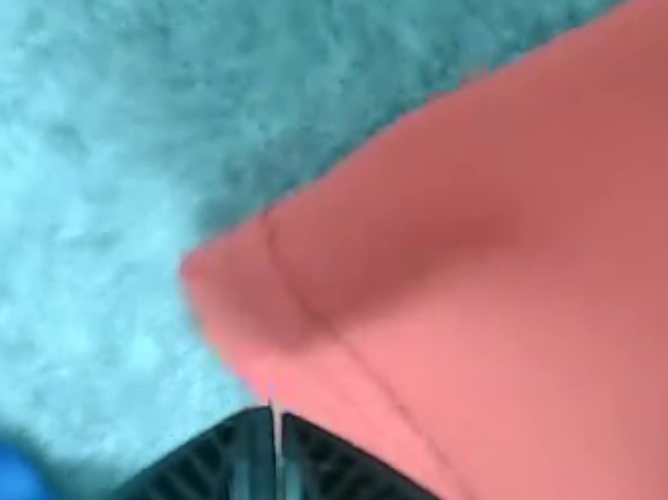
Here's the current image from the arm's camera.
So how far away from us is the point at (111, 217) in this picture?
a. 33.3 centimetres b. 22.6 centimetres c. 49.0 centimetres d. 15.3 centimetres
d
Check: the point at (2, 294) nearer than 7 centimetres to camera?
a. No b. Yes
a
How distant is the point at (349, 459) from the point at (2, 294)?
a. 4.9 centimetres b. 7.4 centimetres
b
